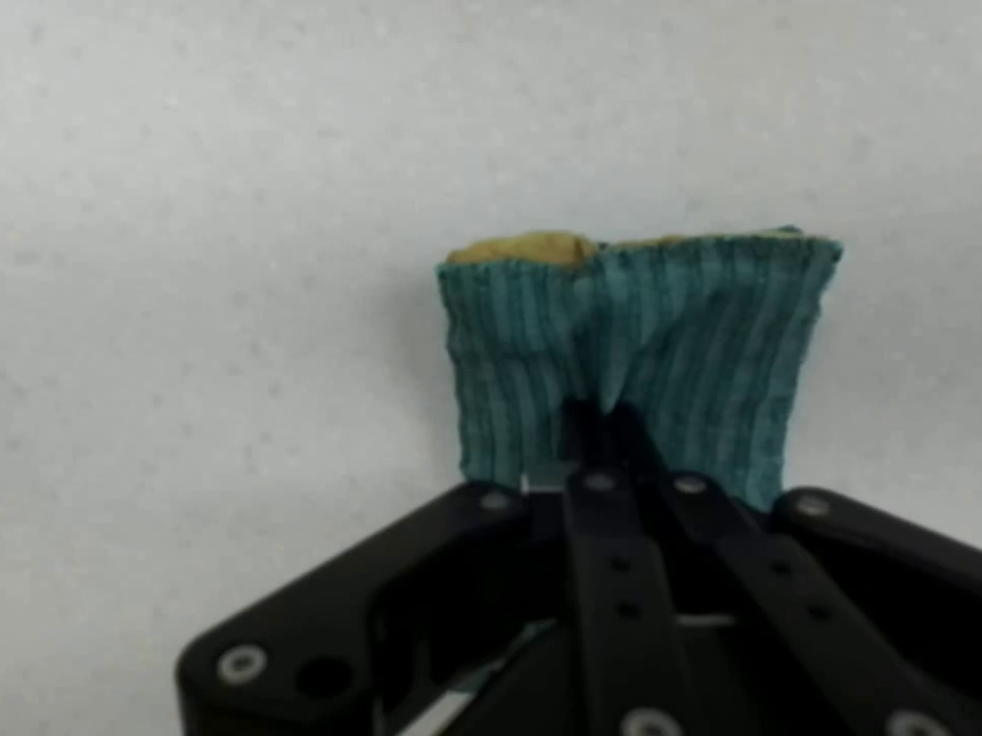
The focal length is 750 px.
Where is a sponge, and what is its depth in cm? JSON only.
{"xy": [662, 323], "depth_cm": 15.2}
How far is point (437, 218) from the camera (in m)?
0.17
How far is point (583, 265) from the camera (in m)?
0.15
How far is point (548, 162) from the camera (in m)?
0.17
